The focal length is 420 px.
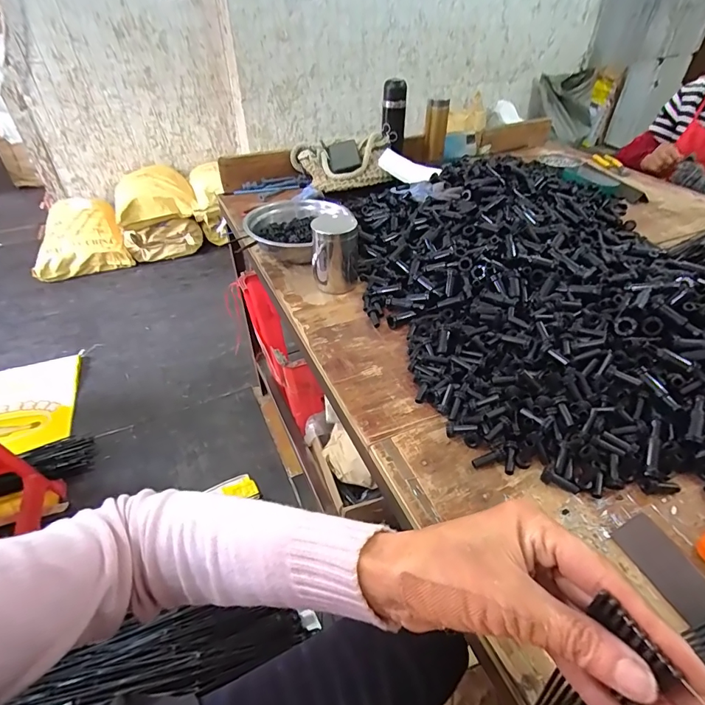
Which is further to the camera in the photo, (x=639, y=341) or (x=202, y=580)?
(x=639, y=341)

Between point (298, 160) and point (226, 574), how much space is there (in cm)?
104.3

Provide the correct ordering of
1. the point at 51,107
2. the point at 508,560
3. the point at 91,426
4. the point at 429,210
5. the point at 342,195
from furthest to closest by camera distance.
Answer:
1. the point at 51,107
2. the point at 91,426
3. the point at 342,195
4. the point at 429,210
5. the point at 508,560

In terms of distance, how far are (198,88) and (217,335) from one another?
5.198ft

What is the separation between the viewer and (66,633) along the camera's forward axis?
0.842 ft

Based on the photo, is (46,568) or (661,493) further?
(661,493)

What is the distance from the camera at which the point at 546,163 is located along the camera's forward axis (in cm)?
122.5

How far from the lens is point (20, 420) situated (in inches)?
56.25

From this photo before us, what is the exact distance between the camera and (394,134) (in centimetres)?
113.6

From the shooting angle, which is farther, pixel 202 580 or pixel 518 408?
pixel 518 408

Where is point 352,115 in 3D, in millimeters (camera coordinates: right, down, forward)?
(2, -1440, 2530)

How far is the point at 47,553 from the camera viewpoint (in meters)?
0.265

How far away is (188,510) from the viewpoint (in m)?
0.315

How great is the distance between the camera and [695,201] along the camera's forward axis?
104.5cm

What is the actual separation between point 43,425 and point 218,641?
1009 mm

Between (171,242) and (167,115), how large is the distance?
0.741 metres

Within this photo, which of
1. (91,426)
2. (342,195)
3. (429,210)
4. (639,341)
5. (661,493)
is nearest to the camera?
(661,493)

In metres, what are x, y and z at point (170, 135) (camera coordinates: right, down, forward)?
(-1.000, -1.195, 2.292)

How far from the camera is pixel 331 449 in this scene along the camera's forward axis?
42.02 inches

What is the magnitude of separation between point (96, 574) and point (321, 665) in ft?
0.840

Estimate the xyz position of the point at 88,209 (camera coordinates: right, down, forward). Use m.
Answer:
(-1.395, -0.757, 2.198)

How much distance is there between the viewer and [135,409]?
4.929 feet
